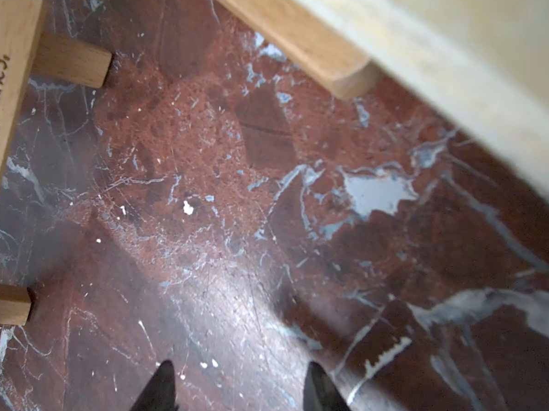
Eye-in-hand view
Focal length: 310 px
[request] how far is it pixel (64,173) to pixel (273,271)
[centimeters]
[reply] Approximately 14.2 cm.
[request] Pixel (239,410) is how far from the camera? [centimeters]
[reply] Approximately 13.1 cm.
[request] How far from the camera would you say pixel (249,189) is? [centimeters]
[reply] Its depth is about 12.6 cm.
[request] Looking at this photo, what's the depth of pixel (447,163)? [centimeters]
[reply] Somewhere near 10.0 cm.
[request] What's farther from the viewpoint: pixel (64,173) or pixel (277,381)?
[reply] The farther one is pixel (64,173).
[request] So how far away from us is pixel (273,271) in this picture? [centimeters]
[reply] It's roughly 12.3 cm from the lens.
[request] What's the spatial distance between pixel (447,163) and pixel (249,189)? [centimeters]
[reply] About 6.8 cm, straight-line.
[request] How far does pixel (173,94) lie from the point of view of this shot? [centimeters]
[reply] Depth: 13.9 cm.
